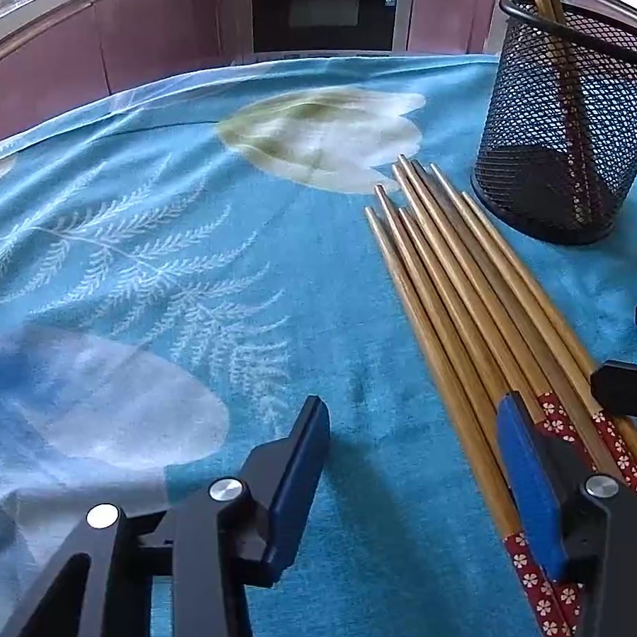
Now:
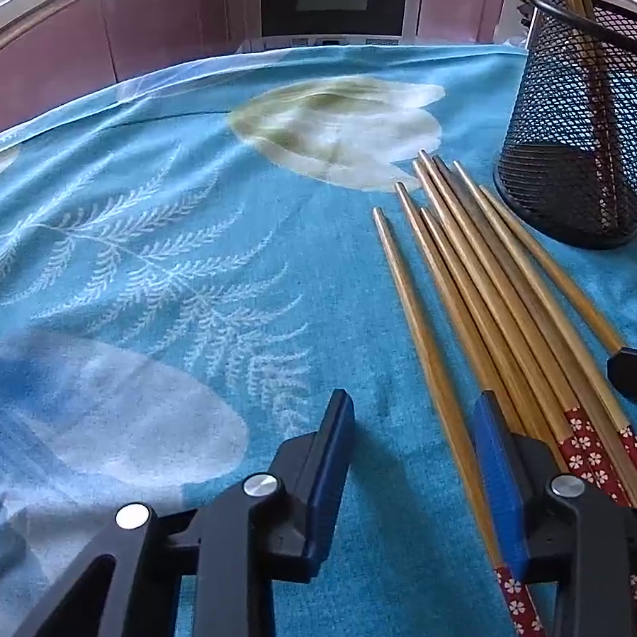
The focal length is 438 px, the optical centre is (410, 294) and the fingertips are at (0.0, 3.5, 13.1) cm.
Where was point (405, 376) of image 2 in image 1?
[380, 364]
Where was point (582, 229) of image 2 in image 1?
[556, 226]
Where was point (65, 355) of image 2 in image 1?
[58, 348]
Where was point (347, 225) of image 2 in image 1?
[328, 226]
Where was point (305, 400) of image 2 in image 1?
[284, 386]
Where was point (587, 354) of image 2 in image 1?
[562, 348]
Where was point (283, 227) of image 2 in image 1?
[267, 228]
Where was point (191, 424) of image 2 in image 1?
[176, 410]
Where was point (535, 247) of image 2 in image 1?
[510, 245]
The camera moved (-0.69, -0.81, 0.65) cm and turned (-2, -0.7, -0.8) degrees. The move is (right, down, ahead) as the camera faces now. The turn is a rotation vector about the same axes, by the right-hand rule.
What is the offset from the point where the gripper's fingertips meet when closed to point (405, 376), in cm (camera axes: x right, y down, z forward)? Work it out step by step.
Match in image 1: (380, 364)
Lens distortion: small
Without the rotation = (380, 364) rotated by (2, 0.7, 0.8) degrees = (385, 348)
Parallax in y = 348 - 376 = -28 px
Pixels from centre = 348 - 294 = 54 px
Depth = (focal length * move down - pixels from centre * move ahead) / parallax = (438 * (-0.81) - 54 * 0.65) / (-28) = (-354.78 - 35.1) / (-28) = -389.88 / (-28) = 13.9 cm
Right of the camera = (x - centre x) * depth / focal length = (405 - 410) * 13.9 / 438 = -0.2 cm
Down from the camera = (y - centre y) * depth / focal length = (376 - 294) * 13.9 / 438 = 2.6 cm
From the fingertips = (right, down, depth) - fingertips = (-0.2, 2.6, 13.9) - (0.0, 3.5, 13.1) = (-0.2, -0.9, 0.8) cm
Between the fingers? maybe
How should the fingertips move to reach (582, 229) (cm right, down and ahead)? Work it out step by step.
Match in image 1: (556, 226)
Lens distortion: too large to triangulate
Depth by eye: about 18.5 cm
Right of the camera: about 7.7 cm
Down from the camera: about -2.9 cm
From the fingertips = (right, down, depth) - fingertips = (7.7, -2.9, 18.5) - (0.0, 3.5, 13.1) = (7.7, -6.4, 5.4) cm
Between the fingers? no
